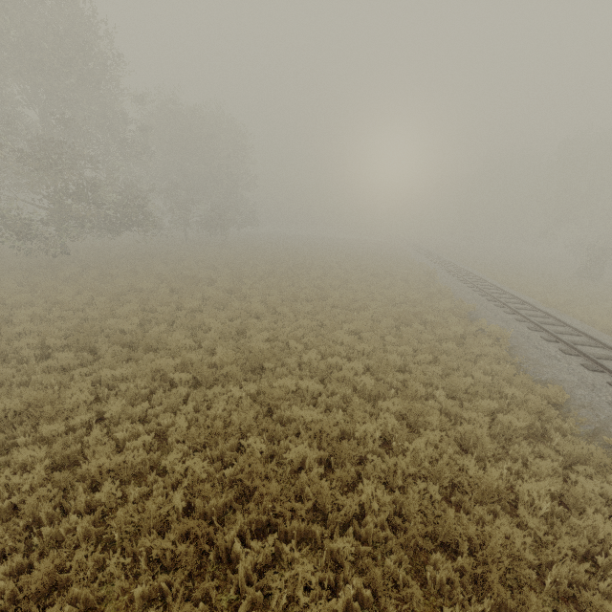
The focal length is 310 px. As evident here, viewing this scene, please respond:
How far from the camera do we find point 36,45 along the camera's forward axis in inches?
689

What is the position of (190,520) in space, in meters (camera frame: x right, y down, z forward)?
(-1.79, 3.34, 4.75)

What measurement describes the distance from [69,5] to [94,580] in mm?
28308

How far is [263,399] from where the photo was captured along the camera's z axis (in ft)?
26.3

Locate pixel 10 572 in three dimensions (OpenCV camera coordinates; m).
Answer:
(-3.91, 3.52, 4.04)

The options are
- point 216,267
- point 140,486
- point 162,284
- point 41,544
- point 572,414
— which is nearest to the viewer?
point 41,544

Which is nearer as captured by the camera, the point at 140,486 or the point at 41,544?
the point at 41,544

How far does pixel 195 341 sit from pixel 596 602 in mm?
10951

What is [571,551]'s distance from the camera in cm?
480

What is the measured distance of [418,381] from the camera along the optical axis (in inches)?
359

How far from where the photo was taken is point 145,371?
28.3 feet

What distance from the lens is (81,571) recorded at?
4.21 meters

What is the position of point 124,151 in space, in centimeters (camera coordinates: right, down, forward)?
(-1464, -1248, 2472)

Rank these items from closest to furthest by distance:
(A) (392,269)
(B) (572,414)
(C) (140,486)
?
(C) (140,486) → (B) (572,414) → (A) (392,269)

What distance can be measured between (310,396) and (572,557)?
18.6ft

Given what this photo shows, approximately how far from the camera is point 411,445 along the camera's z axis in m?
6.49

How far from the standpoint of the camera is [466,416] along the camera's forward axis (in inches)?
296

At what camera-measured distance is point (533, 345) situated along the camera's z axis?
12117mm

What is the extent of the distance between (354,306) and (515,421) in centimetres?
957

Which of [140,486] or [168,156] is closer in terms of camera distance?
[140,486]

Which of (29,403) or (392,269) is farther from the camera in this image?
(392,269)

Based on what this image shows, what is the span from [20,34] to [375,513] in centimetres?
2737
